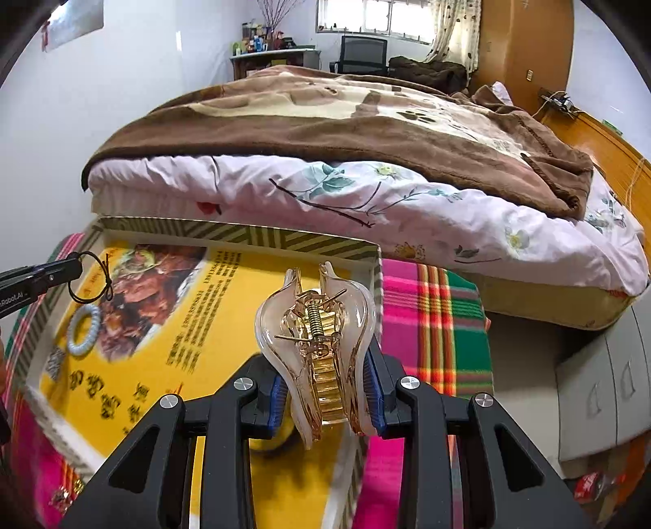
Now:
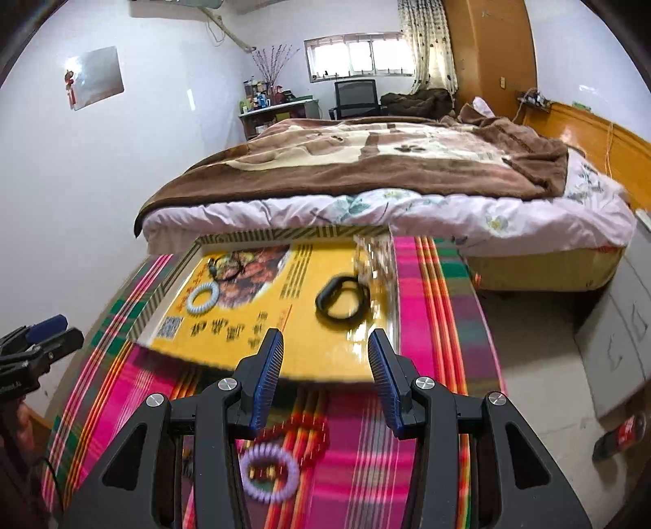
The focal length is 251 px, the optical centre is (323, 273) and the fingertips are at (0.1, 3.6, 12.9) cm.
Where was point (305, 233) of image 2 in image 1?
[230, 233]
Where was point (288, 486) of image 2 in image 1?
out of view
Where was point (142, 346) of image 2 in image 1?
[30, 389]
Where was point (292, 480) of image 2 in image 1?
out of view
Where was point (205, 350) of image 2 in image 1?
[82, 420]
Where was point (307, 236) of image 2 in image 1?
[234, 238]
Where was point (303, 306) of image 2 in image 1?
[200, 387]
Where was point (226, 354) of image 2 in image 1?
[99, 437]
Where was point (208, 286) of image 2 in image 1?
[91, 309]
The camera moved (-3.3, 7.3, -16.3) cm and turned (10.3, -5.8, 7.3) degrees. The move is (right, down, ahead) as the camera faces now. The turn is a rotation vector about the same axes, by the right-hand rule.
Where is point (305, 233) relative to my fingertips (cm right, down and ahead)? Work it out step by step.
Match in image 1: (230, 233)
Lens distortion: small
Corrected for the turn = (230, 233) rotated by (-10.3, 5.8, -7.3) degrees = (257, 289)
Parallax in y = 289 - 233 = 56 px
Pixels from centre = 289 - 273 = 16 px
Depth = (focal length * move down - pixels from centre * move ahead) / parallax = (251 * 7.3 - 16 * (-16.3)) / 56 = (1832.3 - (-260.8)) / 56 = 2093.1 / 56 = 37.4 cm
Right of the camera = (x - centre x) * depth / focal length = (305 - 323) * 37.4 / 251 = -2.7 cm
Down from the camera = (y - centre y) * depth / focal length = (233 - 273) * 37.4 / 251 = -6.0 cm
Offset = (right, down, depth) - fingertips = (-2.7, -6.0, 37.4) - (0.1, 3.6, 12.9) = (-2.8, -9.6, 24.5) cm
Is that point where the fingertips would close? no
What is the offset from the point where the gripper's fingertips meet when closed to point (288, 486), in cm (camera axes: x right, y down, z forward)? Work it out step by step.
Match in image 1: out of view, so can't triangulate
Estimated depth ~ 13.9 cm
Right of the camera ~ -2.7 cm
Down from the camera ~ 16.4 cm
Offset = (right, down, depth) - fingertips = (-2.7, 16.4, 13.9) - (0.1, 3.6, 12.9) = (-2.8, 12.8, 1.0) cm
Is that point where the fingertips would close? no
